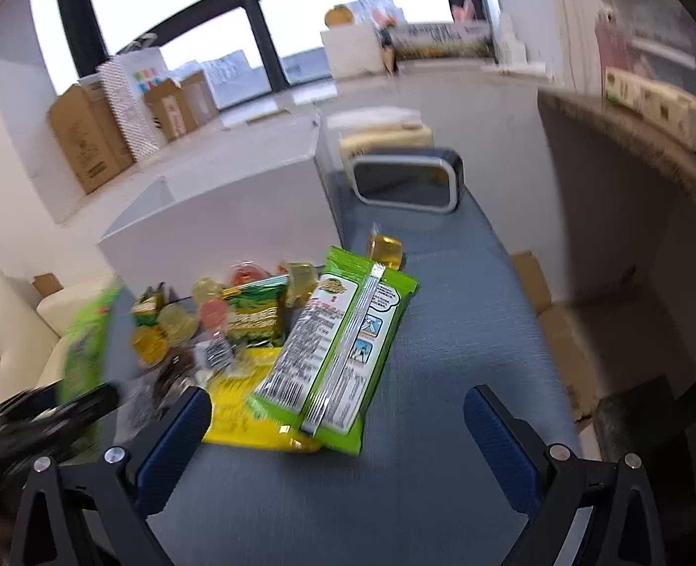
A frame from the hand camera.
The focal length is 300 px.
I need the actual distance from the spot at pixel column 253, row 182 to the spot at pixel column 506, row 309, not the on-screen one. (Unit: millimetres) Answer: 244 mm
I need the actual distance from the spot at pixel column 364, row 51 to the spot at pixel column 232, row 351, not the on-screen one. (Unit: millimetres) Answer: 885 mm
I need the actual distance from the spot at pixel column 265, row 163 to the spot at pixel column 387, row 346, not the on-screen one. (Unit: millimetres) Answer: 350 mm
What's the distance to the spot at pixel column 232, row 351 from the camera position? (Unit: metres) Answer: 0.226 m
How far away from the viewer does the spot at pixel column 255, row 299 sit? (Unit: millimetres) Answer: 261 mm
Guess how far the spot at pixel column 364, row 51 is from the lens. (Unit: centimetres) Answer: 69.7 cm
